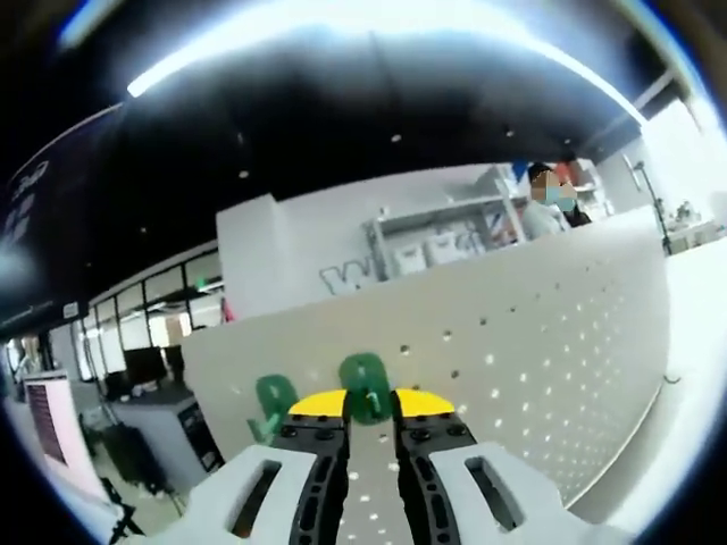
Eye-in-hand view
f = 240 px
Prompt: Give the depth of the pegboard at pixel (545,363) relative to the camera. (in m) Format: JSON
Response: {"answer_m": 0.13}

Prompt: Give the depth of the spot at pixel (312,77) relative to the camera. (in m) Format: JSON
Response: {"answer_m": 1.33}

Prompt: Give the depth of the green hook at pixel (365,386) relative to the camera. (in m) Format: JSON
Response: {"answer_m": 0.12}

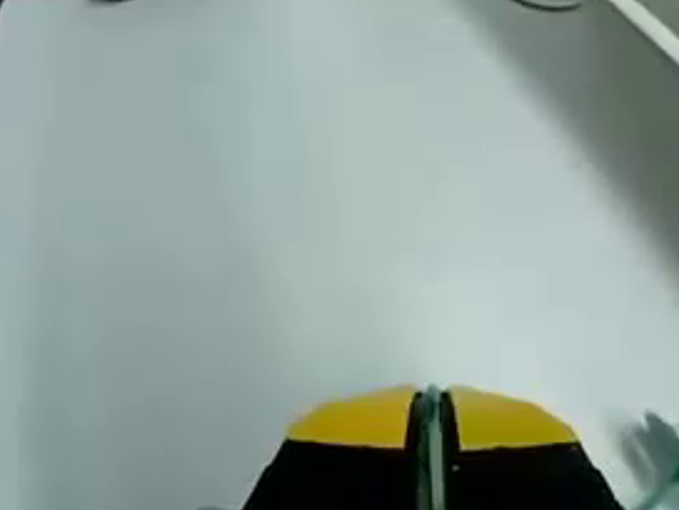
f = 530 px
Prompt: Give the depth of the spot at pixel (448,56) relative to the camera. (in m) Format: JSON
Response: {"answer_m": 0.22}

Prompt: Give the depth of the spot at pixel (537,248) relative to the camera. (in m) Format: JSON
Response: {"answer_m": 0.16}

Prompt: Give the depth of the spot at pixel (440,198) relative to the camera. (in m) Format: JSON
Response: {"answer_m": 0.18}

